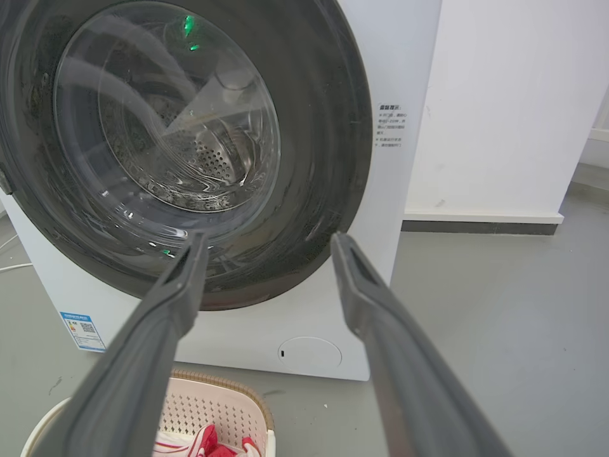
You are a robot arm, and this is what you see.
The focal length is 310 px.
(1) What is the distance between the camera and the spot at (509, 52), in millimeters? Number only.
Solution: 817
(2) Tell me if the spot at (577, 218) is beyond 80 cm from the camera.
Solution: Yes.
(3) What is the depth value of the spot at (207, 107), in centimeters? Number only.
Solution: 39.8
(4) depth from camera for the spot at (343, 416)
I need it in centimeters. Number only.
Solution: 56.0
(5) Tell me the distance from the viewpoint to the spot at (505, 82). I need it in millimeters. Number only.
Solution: 855
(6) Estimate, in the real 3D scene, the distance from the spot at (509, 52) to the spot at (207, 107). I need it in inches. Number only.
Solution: 31.8
